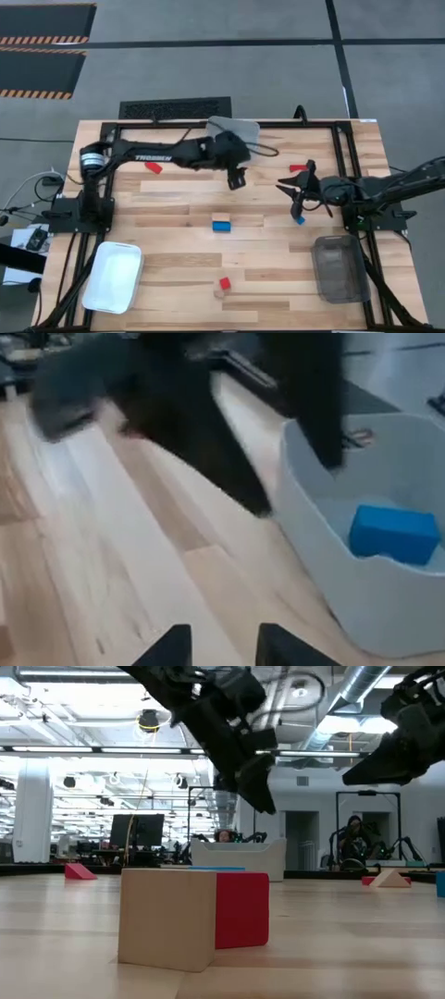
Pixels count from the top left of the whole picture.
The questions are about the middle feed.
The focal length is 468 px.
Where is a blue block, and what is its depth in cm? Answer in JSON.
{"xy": [394, 536], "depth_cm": 35.6}
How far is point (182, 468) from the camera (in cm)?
47.8
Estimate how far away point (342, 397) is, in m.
0.22
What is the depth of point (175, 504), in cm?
42.7
